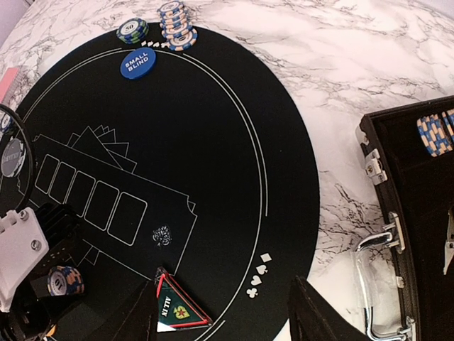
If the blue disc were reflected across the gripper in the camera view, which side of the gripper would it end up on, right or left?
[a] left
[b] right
[b]
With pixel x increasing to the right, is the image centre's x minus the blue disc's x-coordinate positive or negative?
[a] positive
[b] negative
[a]
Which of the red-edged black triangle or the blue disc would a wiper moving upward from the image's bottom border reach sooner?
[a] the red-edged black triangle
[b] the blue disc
[a]
